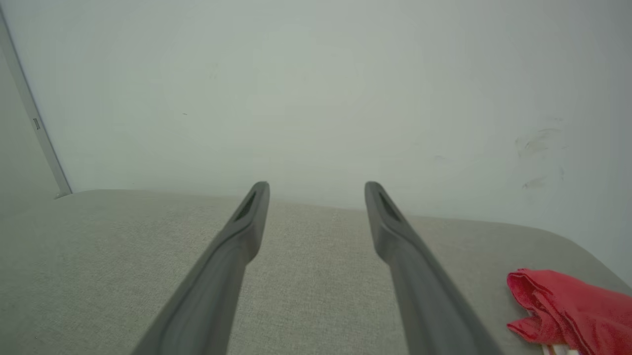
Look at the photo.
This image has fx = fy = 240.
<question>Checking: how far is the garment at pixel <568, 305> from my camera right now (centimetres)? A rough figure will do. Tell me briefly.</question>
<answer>The depth of the garment at pixel <568, 305> is 21 centimeters.</answer>
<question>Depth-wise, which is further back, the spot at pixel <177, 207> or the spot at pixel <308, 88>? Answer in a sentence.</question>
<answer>Between the spot at pixel <177, 207> and the spot at pixel <308, 88>, the more distant from the lens is the spot at pixel <308, 88>.</answer>
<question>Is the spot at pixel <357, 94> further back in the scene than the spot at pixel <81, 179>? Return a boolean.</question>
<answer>False</answer>
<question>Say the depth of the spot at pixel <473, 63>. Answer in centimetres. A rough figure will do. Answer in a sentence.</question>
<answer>The image puts the spot at pixel <473, 63> at a depth of 48 centimeters.</answer>
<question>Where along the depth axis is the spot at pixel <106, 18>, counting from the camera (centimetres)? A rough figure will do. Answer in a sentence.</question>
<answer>Measured from the camera, the spot at pixel <106, 18> is 63 centimeters away.</answer>
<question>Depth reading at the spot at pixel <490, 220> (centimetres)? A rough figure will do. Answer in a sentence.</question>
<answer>The image puts the spot at pixel <490, 220> at a depth of 58 centimeters.</answer>
